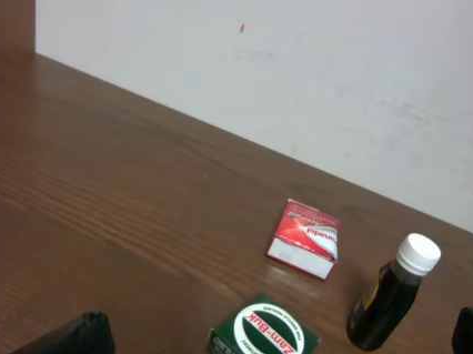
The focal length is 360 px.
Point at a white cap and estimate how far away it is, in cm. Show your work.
Pixel: (419, 250)
Edges: (402, 244), (434, 265)
Span in pixels = sqrt((434 - 402)^2 + (265 - 244)^2) = 38 px
Actual span ≈ 2.9 cm
Distance from the camera = focal length * actual span / span in pixels = 360 * 2.9 / 38 = 27.5 cm
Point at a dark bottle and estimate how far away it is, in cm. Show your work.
Pixel: (379, 311)
Edges: (378, 282), (411, 305)
Span in pixels = sqrt((411 - 378)^2 + (305 - 282)^2) = 40 px
Actual span ≈ 3.3 cm
Distance from the camera = focal length * actual span / span in pixels = 360 * 3.3 / 40 = 29.7 cm
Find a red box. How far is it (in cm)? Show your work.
Pixel: (305, 240)
Edges: (278, 227), (337, 251)
Span in pixels = sqrt((337 - 278)^2 + (251 - 227)^2) = 64 px
Actual span ≈ 6.5 cm
Distance from the camera = focal length * actual span / span in pixels = 360 * 6.5 / 64 = 36.6 cm
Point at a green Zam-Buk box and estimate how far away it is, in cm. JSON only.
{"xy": [261, 343], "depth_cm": 25.8}
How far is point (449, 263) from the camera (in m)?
0.498
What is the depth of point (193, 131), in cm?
57.7
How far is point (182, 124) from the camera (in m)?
0.583
